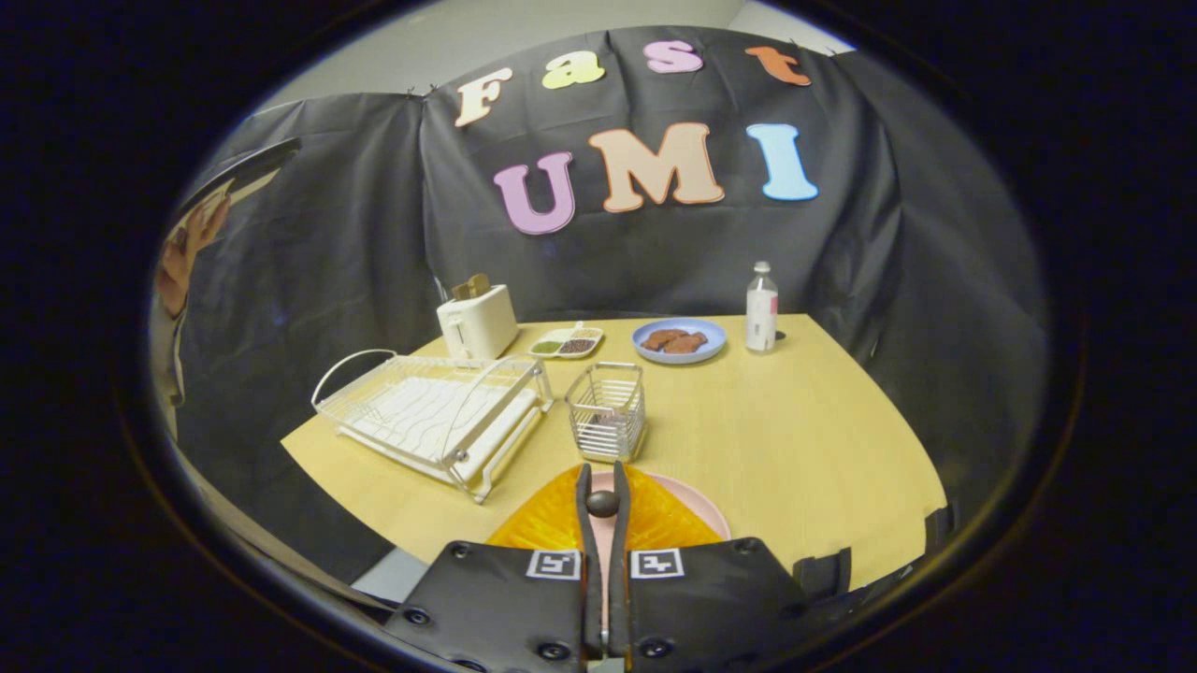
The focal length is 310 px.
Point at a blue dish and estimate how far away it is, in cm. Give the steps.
Position in the image: (675, 323)
Endpoints: (632, 341), (726, 341)
Span in pixels = 726 - 632 = 94 px
True span: about 20.8 cm
Distance = focal length * true span / span in pixels = 310 * 20.8 / 94 = 68.6 cm
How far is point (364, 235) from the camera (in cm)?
74.9
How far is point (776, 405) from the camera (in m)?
0.420
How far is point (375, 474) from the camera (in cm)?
37.3
